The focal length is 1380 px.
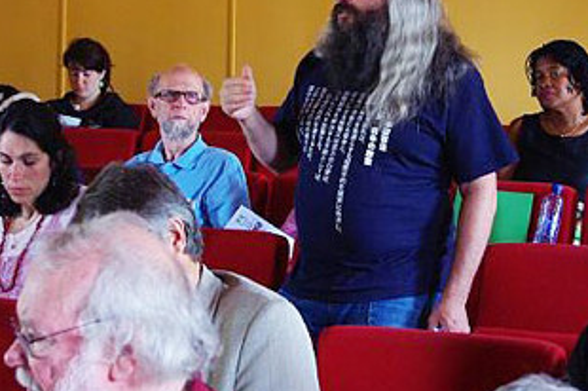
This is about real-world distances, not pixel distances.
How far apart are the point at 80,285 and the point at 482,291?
80.1 inches

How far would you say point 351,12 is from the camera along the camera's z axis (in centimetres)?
321

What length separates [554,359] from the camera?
9.07 ft

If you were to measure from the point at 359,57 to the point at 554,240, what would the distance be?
1620 mm

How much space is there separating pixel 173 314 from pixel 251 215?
2474 millimetres

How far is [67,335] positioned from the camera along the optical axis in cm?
177

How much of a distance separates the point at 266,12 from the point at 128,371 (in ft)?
25.4

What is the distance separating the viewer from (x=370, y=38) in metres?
3.18

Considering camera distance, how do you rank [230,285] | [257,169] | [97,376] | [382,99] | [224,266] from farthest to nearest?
[257,169] > [224,266] > [382,99] > [230,285] > [97,376]

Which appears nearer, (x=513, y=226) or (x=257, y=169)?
(x=513, y=226)

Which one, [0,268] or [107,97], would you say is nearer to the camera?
[0,268]

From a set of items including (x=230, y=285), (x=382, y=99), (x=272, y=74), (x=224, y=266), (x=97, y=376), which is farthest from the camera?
(x=272, y=74)

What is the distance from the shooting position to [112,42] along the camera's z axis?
9.88 metres

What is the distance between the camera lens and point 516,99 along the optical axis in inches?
342

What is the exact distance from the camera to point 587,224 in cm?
462

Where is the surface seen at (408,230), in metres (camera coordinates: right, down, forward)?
(0.27, 0.08, 3.19)

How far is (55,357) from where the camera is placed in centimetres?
177

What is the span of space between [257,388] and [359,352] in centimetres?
42

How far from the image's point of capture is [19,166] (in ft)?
13.3

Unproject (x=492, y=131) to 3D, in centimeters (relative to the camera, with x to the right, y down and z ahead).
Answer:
(46, -15, 321)

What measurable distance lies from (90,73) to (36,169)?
3.81 metres

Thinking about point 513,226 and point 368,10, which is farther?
point 513,226

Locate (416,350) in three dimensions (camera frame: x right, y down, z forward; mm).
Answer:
(250, 316, 2827)
